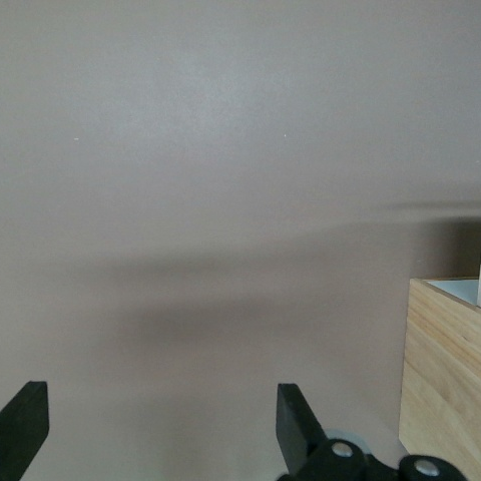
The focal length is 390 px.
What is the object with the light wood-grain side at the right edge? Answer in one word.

Box

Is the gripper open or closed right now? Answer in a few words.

It is open.

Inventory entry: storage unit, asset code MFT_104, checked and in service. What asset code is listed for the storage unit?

The storage unit's asset code is MFT_104.

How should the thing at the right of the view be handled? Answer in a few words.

Grip its sides, keep it upright.

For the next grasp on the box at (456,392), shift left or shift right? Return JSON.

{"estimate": "right"}

